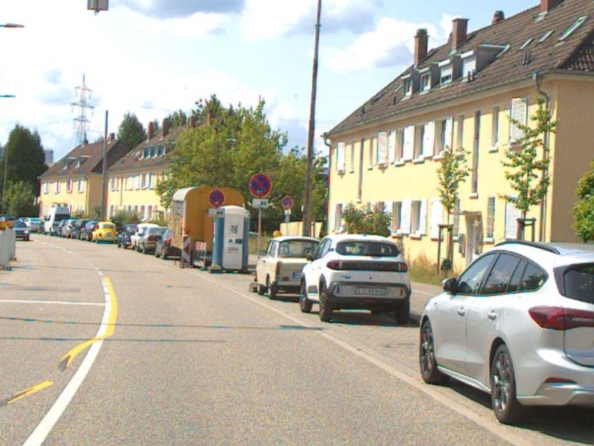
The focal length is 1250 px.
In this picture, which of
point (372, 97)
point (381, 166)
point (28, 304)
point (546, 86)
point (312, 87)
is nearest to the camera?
point (28, 304)

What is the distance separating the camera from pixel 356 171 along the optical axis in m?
60.6

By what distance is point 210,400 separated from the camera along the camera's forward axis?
11200mm

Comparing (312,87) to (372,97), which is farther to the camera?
(372,97)

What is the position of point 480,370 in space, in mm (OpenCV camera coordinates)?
(1686, 1296, 11589)

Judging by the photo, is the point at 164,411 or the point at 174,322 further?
the point at 174,322

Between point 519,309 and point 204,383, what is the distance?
358 centimetres

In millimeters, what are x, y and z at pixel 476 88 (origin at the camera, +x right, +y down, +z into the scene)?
(6112, -4365, 43036)

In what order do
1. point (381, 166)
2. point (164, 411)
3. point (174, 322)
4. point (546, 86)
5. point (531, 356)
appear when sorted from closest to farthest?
point (531, 356), point (164, 411), point (174, 322), point (546, 86), point (381, 166)

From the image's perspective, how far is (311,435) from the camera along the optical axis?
9.43 m

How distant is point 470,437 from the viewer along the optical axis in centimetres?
962

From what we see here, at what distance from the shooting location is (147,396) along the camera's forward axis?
448 inches

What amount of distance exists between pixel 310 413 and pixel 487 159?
33162 mm

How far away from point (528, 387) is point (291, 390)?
107 inches

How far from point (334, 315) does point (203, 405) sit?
39.2 ft

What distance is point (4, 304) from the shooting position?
75.0ft

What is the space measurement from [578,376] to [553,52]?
103 ft

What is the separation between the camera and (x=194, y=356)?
1494 centimetres

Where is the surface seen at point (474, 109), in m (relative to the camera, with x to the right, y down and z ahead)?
(6.25, -3.80, 44.43)

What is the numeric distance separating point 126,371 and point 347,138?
49315mm

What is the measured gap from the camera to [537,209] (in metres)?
38.5

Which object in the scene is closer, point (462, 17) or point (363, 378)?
point (363, 378)

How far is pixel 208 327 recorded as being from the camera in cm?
1925
